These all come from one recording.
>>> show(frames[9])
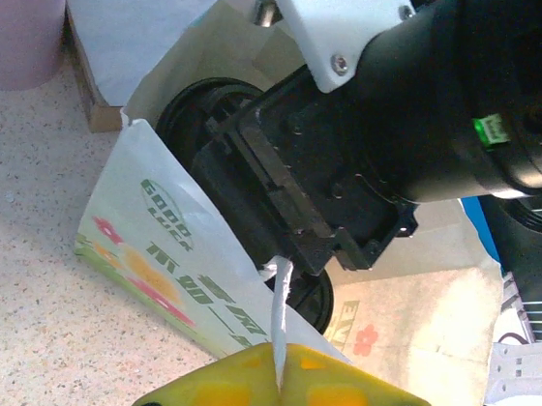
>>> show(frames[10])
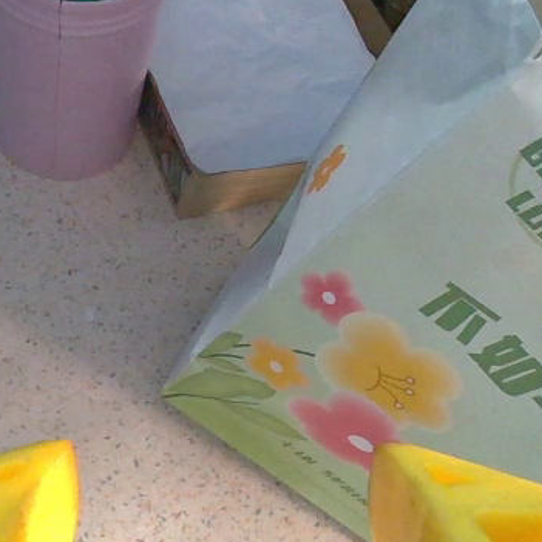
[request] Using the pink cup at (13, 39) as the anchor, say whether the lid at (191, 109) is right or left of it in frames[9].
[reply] right
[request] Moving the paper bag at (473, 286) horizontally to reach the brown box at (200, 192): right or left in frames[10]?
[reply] left
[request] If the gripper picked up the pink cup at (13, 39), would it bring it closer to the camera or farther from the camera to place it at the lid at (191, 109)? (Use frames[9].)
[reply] closer
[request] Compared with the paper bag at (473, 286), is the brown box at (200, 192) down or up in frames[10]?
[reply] up
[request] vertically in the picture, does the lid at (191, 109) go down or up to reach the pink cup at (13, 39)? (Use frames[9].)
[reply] up
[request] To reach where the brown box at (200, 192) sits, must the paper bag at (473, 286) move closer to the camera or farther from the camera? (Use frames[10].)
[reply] farther
